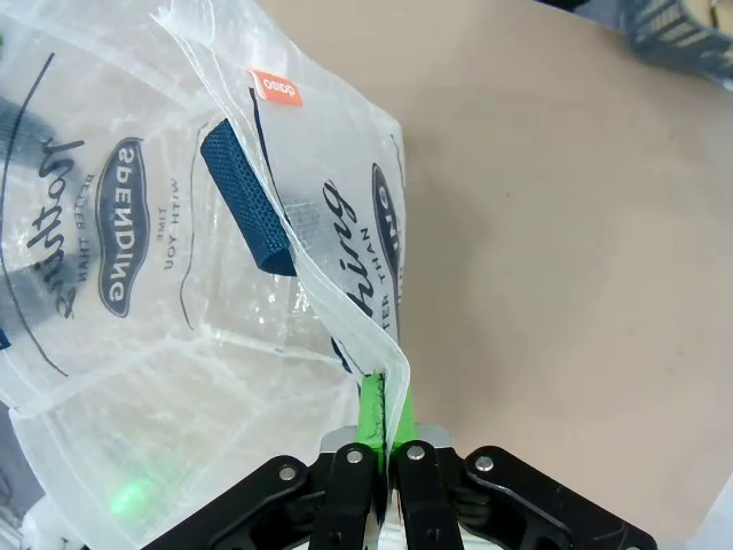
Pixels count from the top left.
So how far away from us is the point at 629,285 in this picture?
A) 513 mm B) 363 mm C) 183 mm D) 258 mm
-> B) 363 mm
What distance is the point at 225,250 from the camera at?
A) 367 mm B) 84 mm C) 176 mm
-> A) 367 mm
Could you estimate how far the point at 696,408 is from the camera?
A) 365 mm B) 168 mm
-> A) 365 mm
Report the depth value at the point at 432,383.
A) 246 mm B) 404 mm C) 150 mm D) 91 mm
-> B) 404 mm
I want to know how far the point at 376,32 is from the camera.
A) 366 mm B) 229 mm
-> A) 366 mm
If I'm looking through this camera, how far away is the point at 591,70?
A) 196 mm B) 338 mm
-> B) 338 mm
